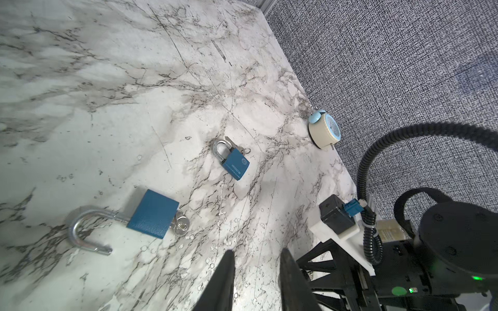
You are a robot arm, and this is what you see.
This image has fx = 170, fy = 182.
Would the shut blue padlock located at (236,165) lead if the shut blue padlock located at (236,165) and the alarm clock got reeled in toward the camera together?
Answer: yes
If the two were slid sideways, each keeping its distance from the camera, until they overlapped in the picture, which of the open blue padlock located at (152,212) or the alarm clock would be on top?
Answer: the open blue padlock
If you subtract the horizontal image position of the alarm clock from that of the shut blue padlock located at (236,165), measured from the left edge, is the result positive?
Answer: no
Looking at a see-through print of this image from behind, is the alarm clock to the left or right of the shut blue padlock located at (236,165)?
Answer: left
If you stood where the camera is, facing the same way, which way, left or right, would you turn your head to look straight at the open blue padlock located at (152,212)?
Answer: left
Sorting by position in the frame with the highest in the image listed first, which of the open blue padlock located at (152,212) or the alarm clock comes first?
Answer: the alarm clock
